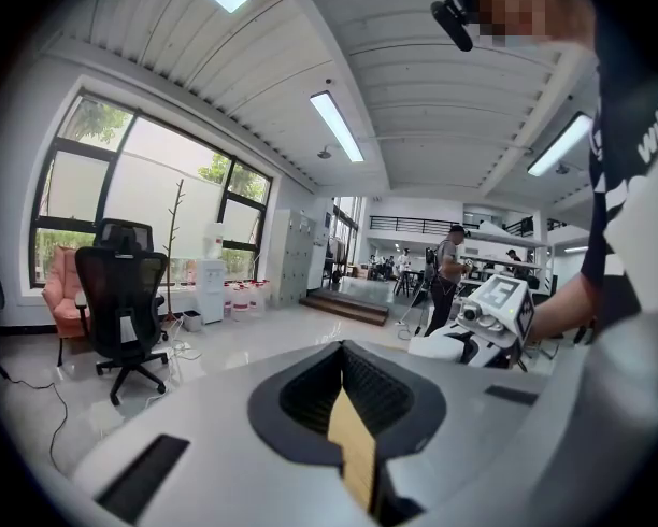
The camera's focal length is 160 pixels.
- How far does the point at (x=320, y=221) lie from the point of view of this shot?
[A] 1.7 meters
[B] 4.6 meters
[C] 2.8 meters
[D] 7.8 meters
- [B] 4.6 meters
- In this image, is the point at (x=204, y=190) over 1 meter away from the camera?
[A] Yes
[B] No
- [A] Yes
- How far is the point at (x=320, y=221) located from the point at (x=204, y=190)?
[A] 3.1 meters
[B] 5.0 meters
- [A] 3.1 meters
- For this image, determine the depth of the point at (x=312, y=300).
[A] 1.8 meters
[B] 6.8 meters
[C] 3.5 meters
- [C] 3.5 meters
